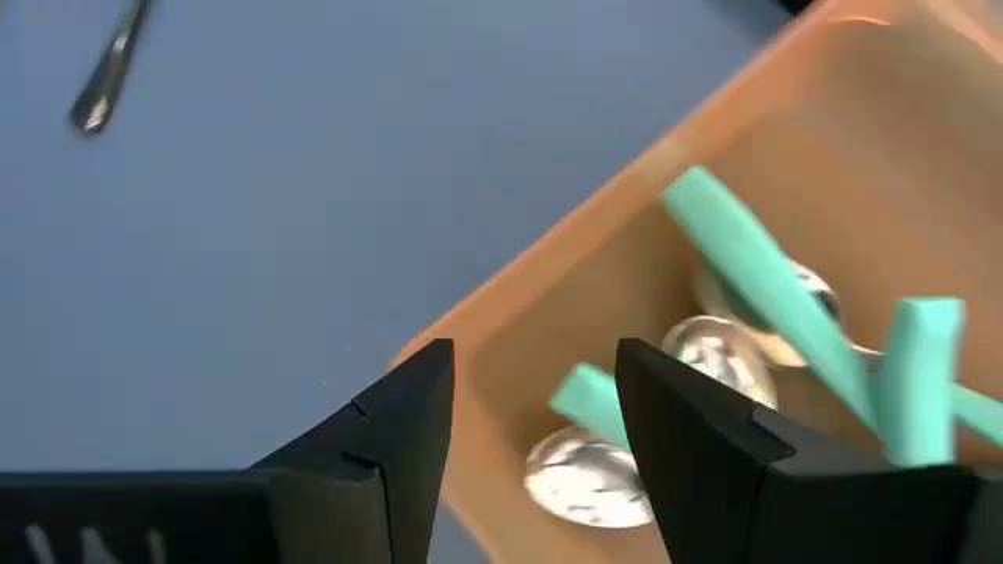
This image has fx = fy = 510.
The teal handle near [723, 227]: how wide?
A. 0.6 inches
B. 5.0 inches
C. 2.5 inches
D. 1.3 inches

A

From the camera, how far is the teal handle near [723, 227]?
A. 6.7 inches
B. 4.2 inches

A

How far does the dark thin-handled spoon near [91, 110] lie from the point of view of this shot?
A. 9.1 inches
B. 1.0 inches
C. 4.4 inches
D. 2.1 inches

A

What is the longest measurement of the teal handle near [723, 227]?
A. 3.9 inches
B. 2.3 inches

A

